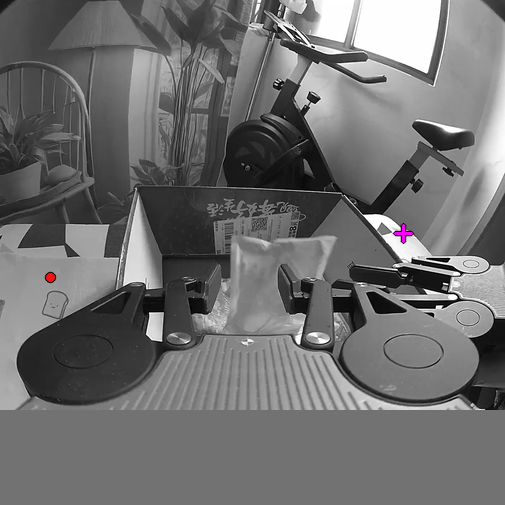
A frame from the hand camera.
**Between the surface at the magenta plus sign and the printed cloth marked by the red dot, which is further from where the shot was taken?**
the surface at the magenta plus sign

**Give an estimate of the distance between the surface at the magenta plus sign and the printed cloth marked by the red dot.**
0.785 m

